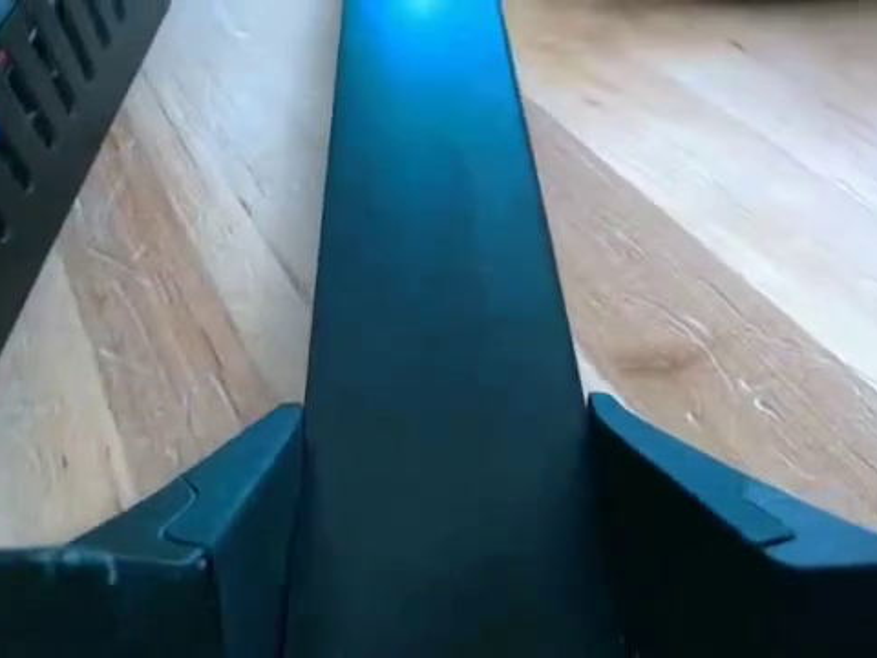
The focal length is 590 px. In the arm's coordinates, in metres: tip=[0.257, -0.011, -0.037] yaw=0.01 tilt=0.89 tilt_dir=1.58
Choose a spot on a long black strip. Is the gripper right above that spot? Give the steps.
Long black strip: pixel (446, 556)
Spot straight below the gripper: (447, 431)
Offset right in the image ~ -0.003 m
Offset up in the image ~ -0.025 m
Image right, in the arm's axes = (cos(yaw), sin(yaw)) = (cos(0.01), sin(0.01)) = (1.000, 0.010)
Image up, in the arm's axes = (-sin(yaw), cos(yaw)) = (-0.010, 1.000)
Move = offset right * image right + offset up * image up = -0.003 * (1.000, 0.010) + (-0.025) * (-0.010, 1.000) = (-0.003, -0.025) m
Target = tip + move = (0.257, -0.011) + (-0.003, -0.025) = (0.254, -0.036) m
Length of the move = sqrt((-0.003)**2 + (-0.025)**2) = 0.025 m
Lined up (within 0.02 m)? 0.025 >= 0.02, so no
